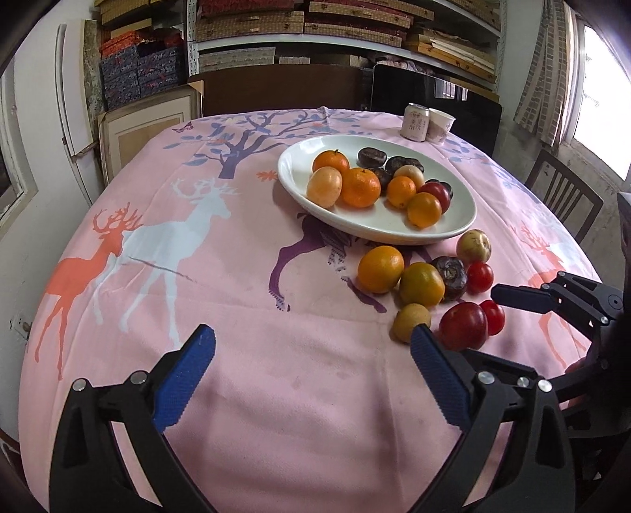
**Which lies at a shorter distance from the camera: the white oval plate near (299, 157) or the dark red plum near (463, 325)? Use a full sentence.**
Of the white oval plate near (299, 157) and the dark red plum near (463, 325), the one in front from the camera's view is the dark red plum.

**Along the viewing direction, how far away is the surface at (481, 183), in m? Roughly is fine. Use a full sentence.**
In camera coordinates, the surface at (481, 183) has a depth of 0.36 m.

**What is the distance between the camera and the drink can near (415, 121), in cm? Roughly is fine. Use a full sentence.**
From the lens, the drink can near (415, 121) is about 47 cm away.

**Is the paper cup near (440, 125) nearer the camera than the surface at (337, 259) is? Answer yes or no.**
no

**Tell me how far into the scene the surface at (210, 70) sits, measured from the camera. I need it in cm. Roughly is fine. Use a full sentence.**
The depth of the surface at (210, 70) is 87 cm.

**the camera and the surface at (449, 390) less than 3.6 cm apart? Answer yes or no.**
no

